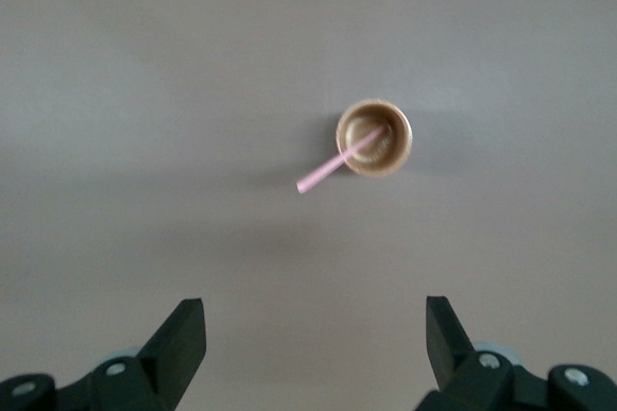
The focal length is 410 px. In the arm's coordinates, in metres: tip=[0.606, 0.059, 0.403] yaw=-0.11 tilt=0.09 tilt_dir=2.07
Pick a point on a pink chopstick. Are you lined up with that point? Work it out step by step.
Pink chopstick: pixel (333, 164)
Going straight down, the gripper lands at: (347, 189)
Offset right in the picture ≈ -0.010 m
Offset up in the picture ≈ 0.042 m
Picture right, in the arm's axes = (cos(yaw), sin(yaw)) = (cos(-0.11), sin(-0.11)) = (0.994, -0.110)
Picture up, in the arm's axes = (-sin(yaw), cos(yaw)) = (0.110, 0.994)
Move = offset right × picture right + offset up × picture up = -0.010 × (0.994, -0.110) + 0.042 × (0.110, 0.994) = (-0.005, 0.043) m
New position = tip + move = (0.606, 0.059) + (-0.005, 0.043) = (0.601, 0.102) m
Distance to move = √((-0.005)² + 0.043²) = 0.043 m
Lined up (within 0.02 m)? 0.043 ≥ 0.02, so no
